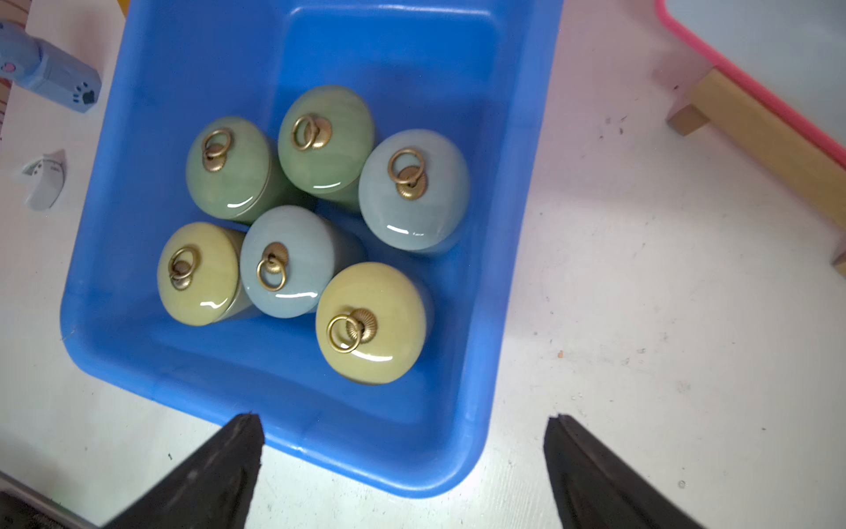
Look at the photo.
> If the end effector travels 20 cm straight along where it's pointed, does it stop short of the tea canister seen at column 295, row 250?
No.
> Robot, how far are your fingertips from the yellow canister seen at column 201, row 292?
I'd put it at 21.6 cm.
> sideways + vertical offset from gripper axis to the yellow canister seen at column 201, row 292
Go 16.6 cm left and 3.5 cm down.
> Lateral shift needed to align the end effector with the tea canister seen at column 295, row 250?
That's 8.7 cm left.
